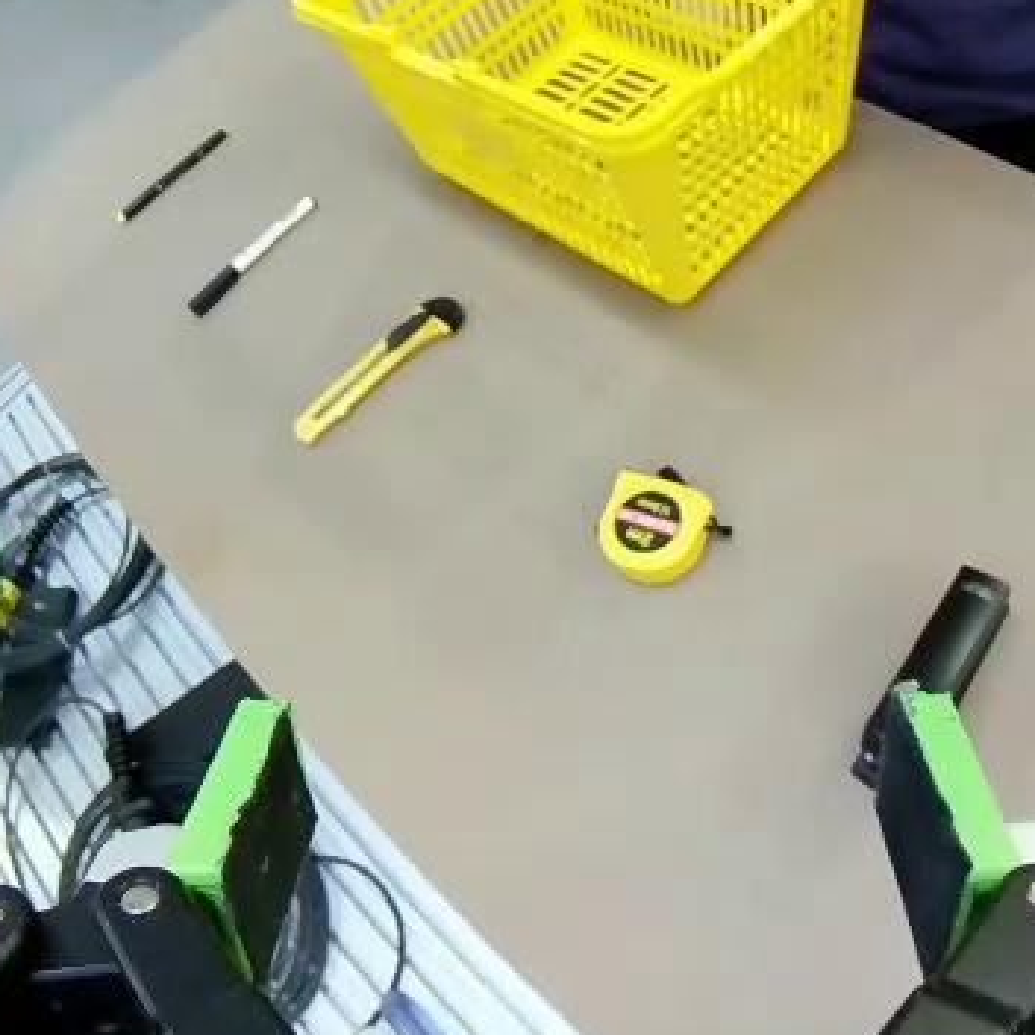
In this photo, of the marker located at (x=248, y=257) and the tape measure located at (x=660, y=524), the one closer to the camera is the tape measure.
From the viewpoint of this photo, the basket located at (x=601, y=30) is 88 centimeters away.
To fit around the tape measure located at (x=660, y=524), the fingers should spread 6 centimeters.
